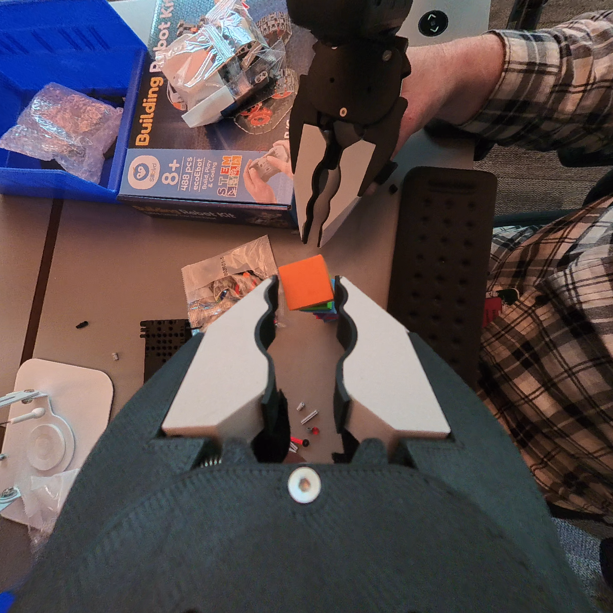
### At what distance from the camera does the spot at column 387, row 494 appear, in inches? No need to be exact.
2 in

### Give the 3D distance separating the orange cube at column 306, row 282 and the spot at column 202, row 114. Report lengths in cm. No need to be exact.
26 cm

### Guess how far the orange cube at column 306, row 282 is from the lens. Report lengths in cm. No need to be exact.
14 cm

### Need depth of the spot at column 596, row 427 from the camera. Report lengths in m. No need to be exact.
0.26 m

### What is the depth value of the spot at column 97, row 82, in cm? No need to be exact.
40 cm

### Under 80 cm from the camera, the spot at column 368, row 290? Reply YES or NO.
YES

